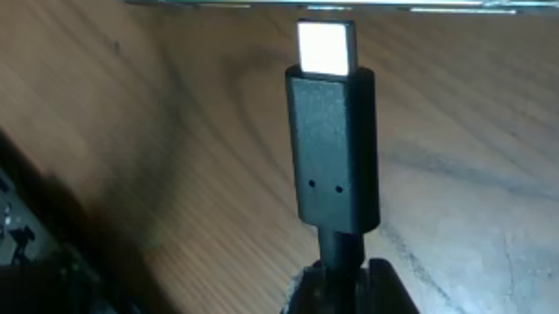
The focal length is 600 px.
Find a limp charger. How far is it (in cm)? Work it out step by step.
Location: (333, 142)
Edge pixels: (293, 147), (376, 143)
Size in the image = √((376 − 293)² + (147 − 143)²) = 83 px
Physical size ≈ 1.3 cm
Distance = focal length × physical size / size in the image = 600 × 1.3 / 83 = 9.4 cm
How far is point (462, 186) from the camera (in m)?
0.292
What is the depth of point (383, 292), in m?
0.079
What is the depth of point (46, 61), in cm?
50.0
